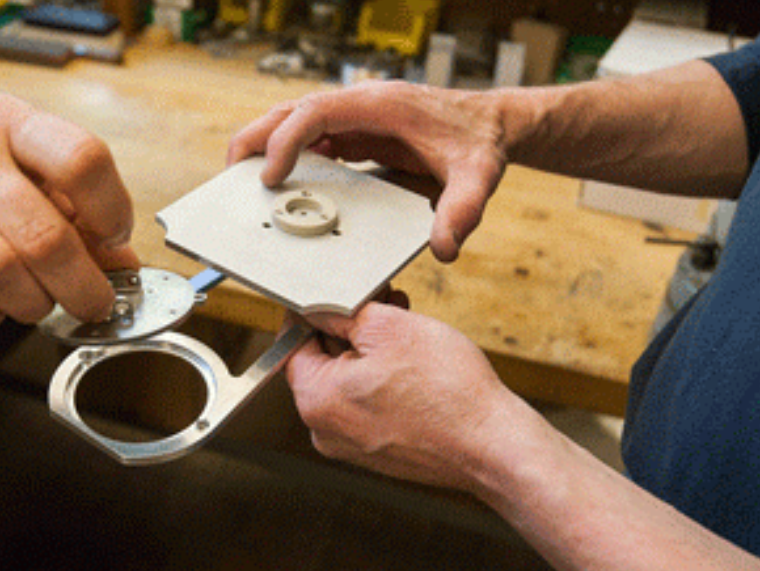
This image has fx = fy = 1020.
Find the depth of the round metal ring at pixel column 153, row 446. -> Around 54.3 cm.
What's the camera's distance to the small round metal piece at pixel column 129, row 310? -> Roughly 58.3 cm from the viewpoint.
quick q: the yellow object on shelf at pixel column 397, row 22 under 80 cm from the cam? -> no
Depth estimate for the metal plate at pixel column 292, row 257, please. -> About 57.3 cm.
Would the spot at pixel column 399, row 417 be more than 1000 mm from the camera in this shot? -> no
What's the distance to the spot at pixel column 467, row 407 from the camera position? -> It's about 50.0 cm away.
